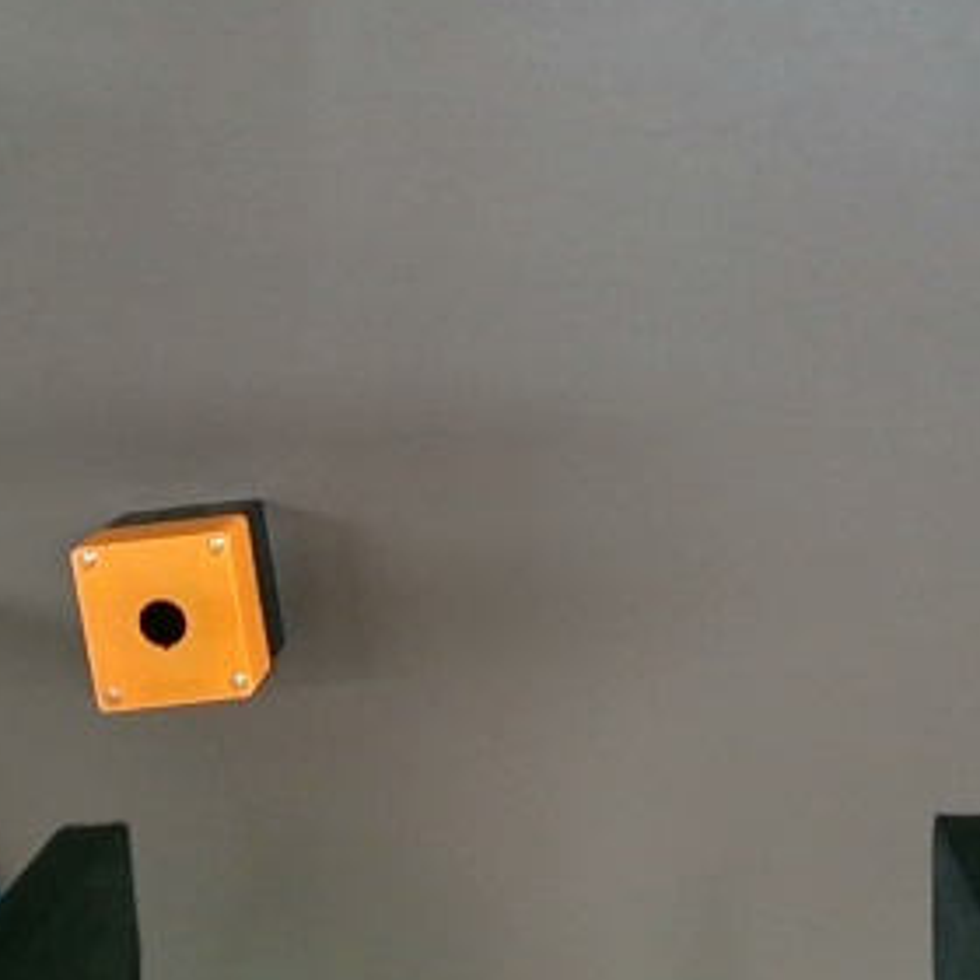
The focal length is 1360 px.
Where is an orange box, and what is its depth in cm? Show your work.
Pixel: (176, 586)
Edges: (81, 618), (275, 595)
Apparent size = sqrt((275 - 81)^2 + (618 - 595)^2) = 195 px
Actual size: about 8.6 cm
Distance from the camera = focal length * actual size / apparent size = 1360 * 8.6 / 195 = 60.0 cm
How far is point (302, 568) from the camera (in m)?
0.664
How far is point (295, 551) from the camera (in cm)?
66.3
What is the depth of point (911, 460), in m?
0.657
